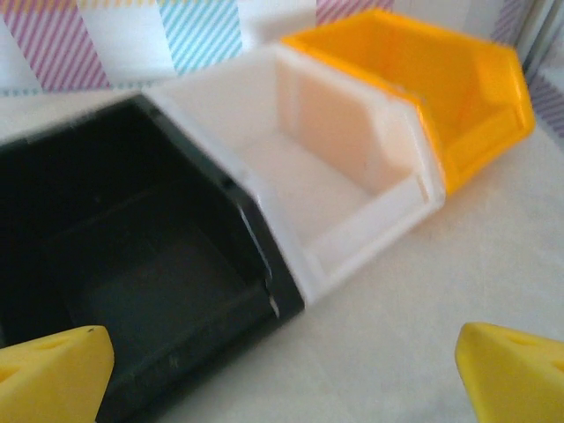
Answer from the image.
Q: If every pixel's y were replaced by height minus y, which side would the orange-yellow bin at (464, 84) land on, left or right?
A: right
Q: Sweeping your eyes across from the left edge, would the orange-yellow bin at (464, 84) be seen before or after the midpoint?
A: after
